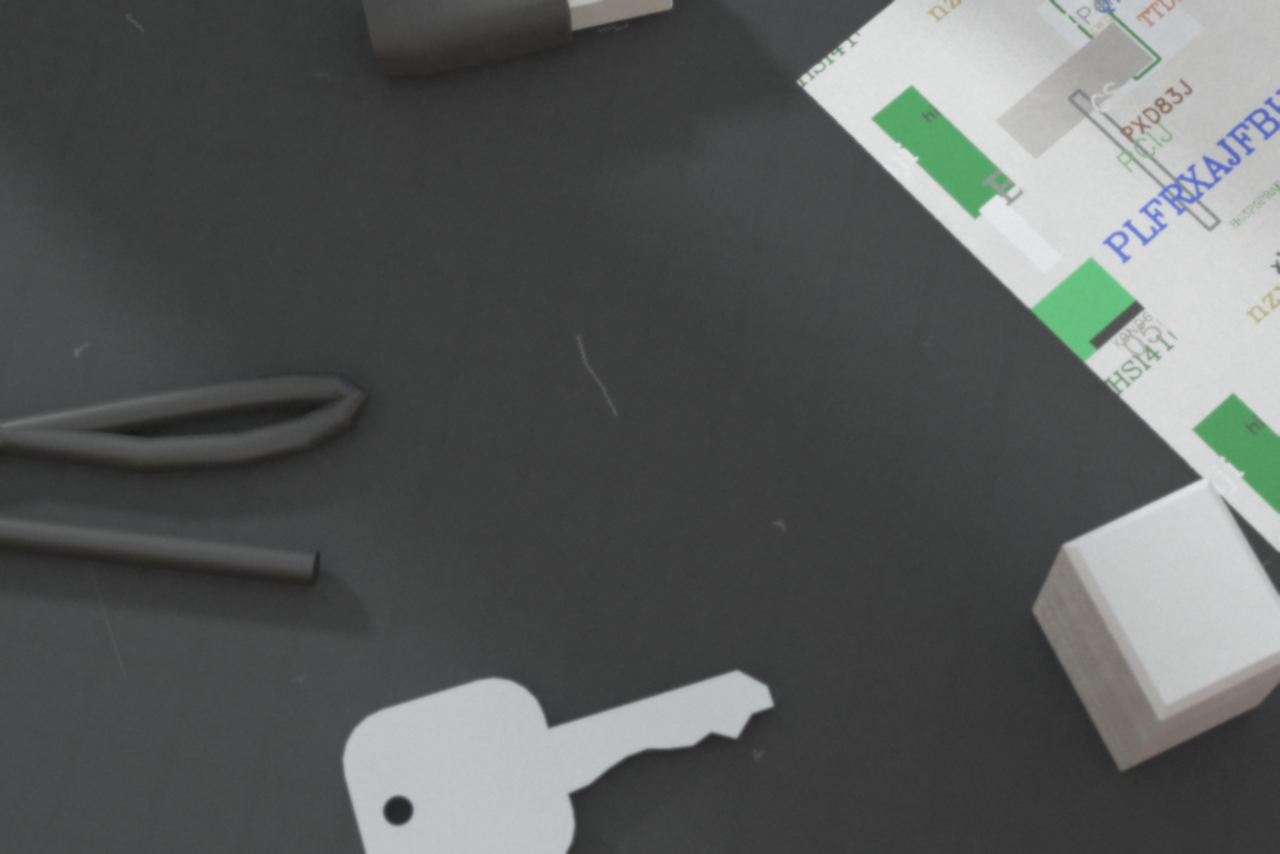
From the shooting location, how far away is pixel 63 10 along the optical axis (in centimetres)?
36.0

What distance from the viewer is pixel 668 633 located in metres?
0.326

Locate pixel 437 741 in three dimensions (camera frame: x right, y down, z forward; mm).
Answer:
(-26, 40, 318)

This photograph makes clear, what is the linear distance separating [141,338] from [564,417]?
0.060 m

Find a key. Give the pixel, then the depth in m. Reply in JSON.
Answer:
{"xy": [514, 764], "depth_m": 0.317}

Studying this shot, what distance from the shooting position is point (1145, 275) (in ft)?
1.121

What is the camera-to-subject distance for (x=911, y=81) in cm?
35.3

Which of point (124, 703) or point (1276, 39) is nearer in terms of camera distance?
point (124, 703)

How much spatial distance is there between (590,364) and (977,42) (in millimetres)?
74

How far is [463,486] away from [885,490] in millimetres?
57

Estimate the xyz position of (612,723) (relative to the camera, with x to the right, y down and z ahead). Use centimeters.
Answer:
(-0.4, 3.8, 31.9)

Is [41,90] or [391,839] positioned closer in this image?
[391,839]

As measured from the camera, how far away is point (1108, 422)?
13.18 inches

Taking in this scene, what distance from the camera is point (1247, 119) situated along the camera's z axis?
13.76 inches

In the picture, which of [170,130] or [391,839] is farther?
[170,130]

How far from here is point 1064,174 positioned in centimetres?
34.7

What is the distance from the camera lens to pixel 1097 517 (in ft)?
1.084
